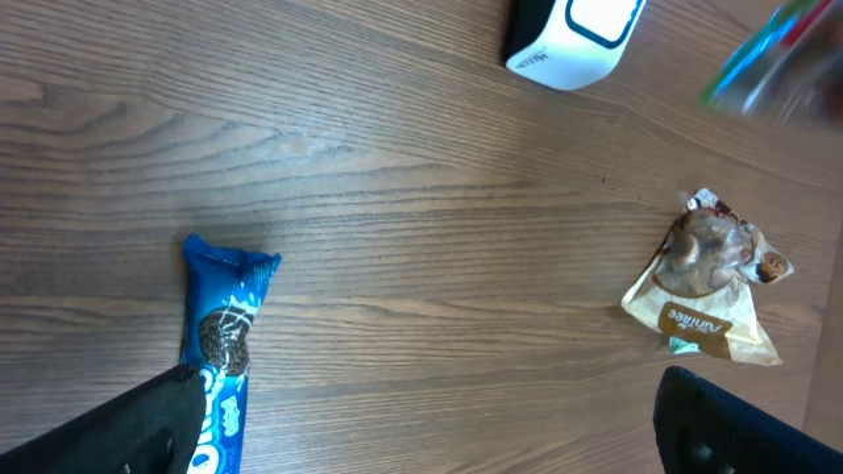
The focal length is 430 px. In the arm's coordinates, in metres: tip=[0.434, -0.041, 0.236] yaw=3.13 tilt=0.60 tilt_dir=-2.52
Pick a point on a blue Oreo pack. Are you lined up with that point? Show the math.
Blue Oreo pack: at (229, 271)
Going straight down, the gripper lands at: (261, 253)
Gap right in the picture: about -0.021 m
Gap up in the picture: about -0.009 m
Picture right, in the arm's axes = (cos(yaw), sin(yaw)) = (cos(3.13), sin(3.13)) = (-1.000, 0.012)
Picture up, in the arm's axes = (-sin(yaw), cos(yaw)) = (-0.012, -1.000)
Move = gap right * picture right + gap up * picture up = -0.021 * (-1.000, 0.012) + (-0.009) * (-0.012, -1.000) = (0.021, 0.009) m
New position = tip + move = (0.434, -0.041) + (0.021, 0.009) = (0.455, -0.032) m
Length of the move = sqrt(0.021^2 + 0.009^2) = 0.023 m
Lined up (within 0.02 m)? 0.023 >= 0.02, so no
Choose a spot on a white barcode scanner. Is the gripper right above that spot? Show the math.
White barcode scanner: at (569, 33)
Going straight down, the gripper lands at: (261, 253)
Gap right in the picture: about 0.230 m
Gap up in the picture: about 0.170 m
Picture right, in the arm's axes = (cos(yaw), sin(yaw)) = (cos(3.13), sin(3.13)) = (-1.000, 0.012)
Picture up, in the arm's axes = (-sin(yaw), cos(yaw)) = (-0.012, -1.000)
Move = gap right * picture right + gap up * picture up = 0.230 * (-1.000, 0.012) + 0.170 * (-0.012, -1.000) = (-0.232, -0.167) m
New position = tip + move = (0.434, -0.041) + (-0.232, -0.167) = (0.202, -0.208) m
Length of the move = sqrt((-0.232)^2 + (-0.167)^2) = 0.286 m
Lined up (within 0.02 m)? 0.286 >= 0.02, so no
